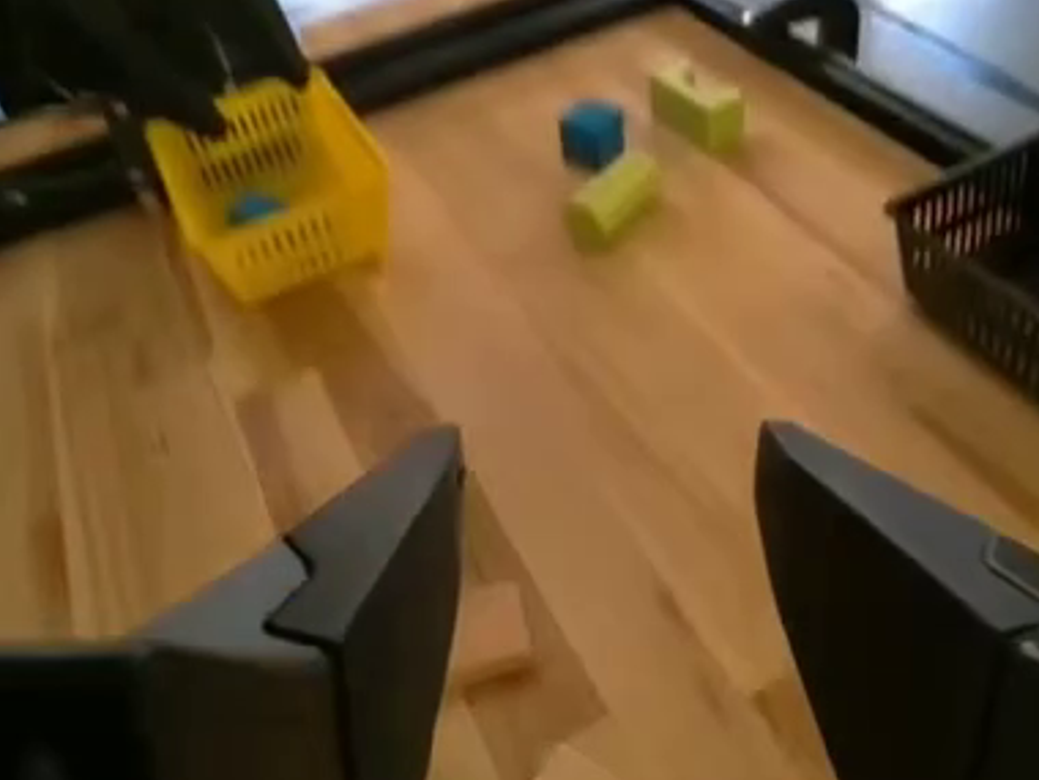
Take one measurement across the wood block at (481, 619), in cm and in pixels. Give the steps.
True size ≈ 3.5 cm
Endpoints: (473, 588), (496, 678)
Size in the image = √((496 − 473)² + (678 − 588)²) = 93 px
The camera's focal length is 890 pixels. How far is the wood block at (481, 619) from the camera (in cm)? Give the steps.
Distance from the camera = focal length × true size ÷ size in the image = 890 × 3.5 ÷ 93 = 33.5 cm
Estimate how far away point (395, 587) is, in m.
0.074
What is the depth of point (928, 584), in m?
0.067
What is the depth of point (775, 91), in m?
0.598
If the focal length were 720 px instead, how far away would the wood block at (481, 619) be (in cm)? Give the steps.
Distance from the camera = focal length × true size ÷ size in the image = 720 × 3.5 ÷ 93 = 27.1 cm
